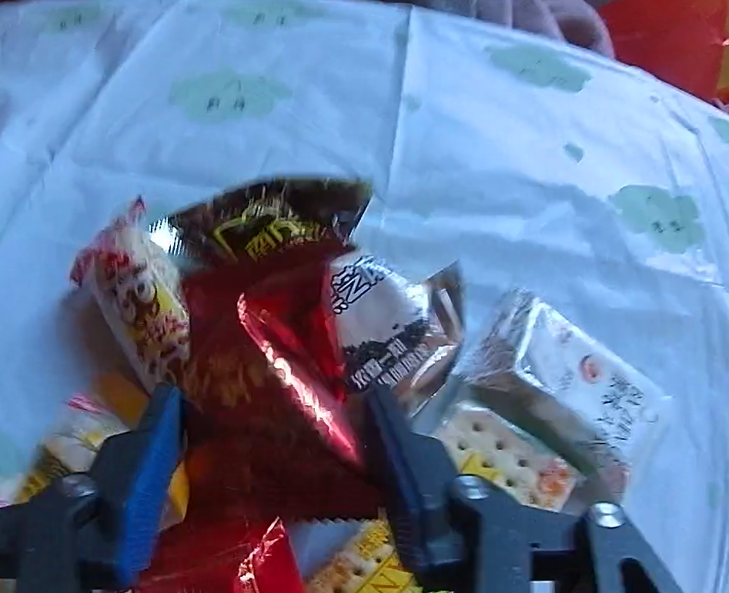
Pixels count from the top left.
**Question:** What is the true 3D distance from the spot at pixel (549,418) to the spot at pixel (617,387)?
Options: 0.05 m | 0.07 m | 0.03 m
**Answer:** 0.03 m

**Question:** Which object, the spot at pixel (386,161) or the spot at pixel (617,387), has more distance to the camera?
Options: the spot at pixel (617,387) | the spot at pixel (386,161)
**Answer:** the spot at pixel (386,161)

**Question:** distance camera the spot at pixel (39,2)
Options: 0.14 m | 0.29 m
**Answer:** 0.29 m

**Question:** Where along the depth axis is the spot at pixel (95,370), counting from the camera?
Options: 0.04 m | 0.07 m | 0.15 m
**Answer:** 0.15 m

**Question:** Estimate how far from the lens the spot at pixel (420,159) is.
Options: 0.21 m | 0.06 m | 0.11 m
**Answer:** 0.21 m

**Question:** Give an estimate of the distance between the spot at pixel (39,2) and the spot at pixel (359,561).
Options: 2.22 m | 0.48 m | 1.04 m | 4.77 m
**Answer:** 0.48 m

